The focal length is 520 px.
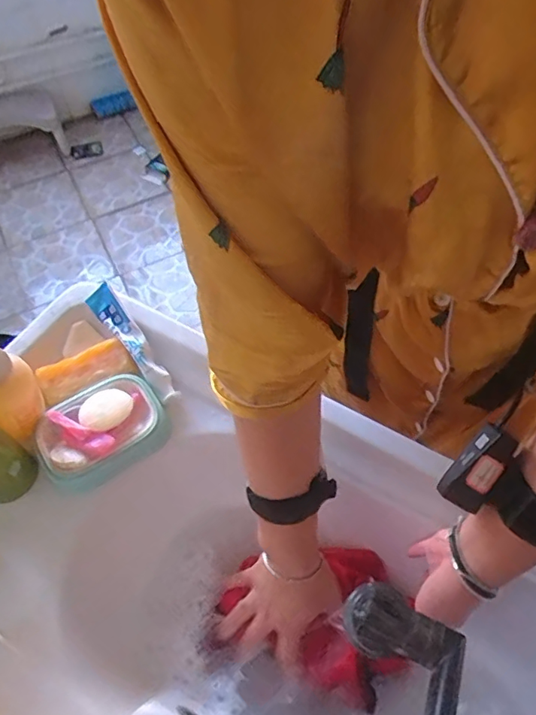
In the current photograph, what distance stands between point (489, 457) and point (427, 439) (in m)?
0.335

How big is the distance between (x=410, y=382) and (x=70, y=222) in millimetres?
1830

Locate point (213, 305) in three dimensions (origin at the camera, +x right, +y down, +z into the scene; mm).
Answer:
(-36, -35, 351)

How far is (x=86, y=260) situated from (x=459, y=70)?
191.5 centimetres

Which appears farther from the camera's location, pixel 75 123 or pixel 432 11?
pixel 75 123

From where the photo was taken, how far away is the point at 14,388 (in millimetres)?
520

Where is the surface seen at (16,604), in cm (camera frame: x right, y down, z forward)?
(-25.0, 24.6, 52.1)

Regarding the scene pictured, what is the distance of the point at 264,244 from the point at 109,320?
41.0 centimetres

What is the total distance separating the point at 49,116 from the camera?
236.1cm

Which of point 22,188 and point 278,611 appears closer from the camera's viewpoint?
point 278,611

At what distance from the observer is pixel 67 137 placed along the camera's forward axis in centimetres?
239.7

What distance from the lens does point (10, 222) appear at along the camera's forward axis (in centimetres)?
214.6

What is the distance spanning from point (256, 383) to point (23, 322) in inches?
65.30

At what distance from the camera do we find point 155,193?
212.3cm

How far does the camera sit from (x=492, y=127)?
0.222 metres

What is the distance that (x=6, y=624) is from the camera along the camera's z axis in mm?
503

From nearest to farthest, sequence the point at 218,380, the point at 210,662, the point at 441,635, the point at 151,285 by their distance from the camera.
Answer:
the point at 441,635 → the point at 218,380 → the point at 210,662 → the point at 151,285

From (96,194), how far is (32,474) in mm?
1810

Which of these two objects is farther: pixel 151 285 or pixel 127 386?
pixel 151 285

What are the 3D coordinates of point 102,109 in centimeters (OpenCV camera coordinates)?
(-77.4, -116.3, 249.3)

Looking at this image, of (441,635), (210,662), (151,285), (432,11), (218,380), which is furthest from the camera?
(151,285)

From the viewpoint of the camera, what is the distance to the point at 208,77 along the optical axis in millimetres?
214

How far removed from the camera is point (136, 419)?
0.593 meters
